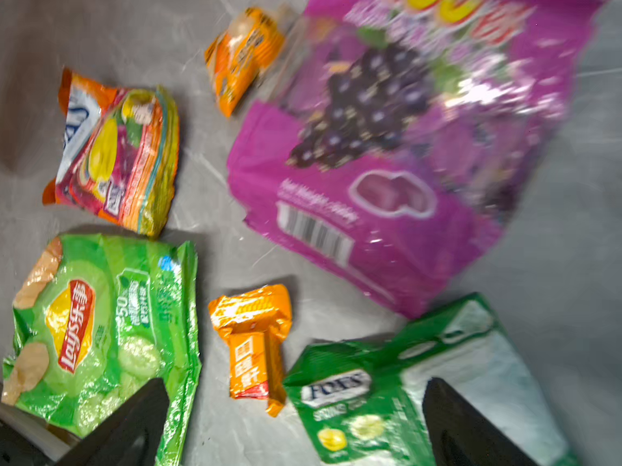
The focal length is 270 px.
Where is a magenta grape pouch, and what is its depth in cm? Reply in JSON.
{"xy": [383, 159], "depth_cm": 13.8}
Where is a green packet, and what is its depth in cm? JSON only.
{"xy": [353, 384], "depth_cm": 16.4}
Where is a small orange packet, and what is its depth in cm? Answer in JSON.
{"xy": [253, 317], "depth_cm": 20.4}
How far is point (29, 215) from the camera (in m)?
0.335
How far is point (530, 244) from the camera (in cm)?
15.9
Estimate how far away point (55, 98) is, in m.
0.345
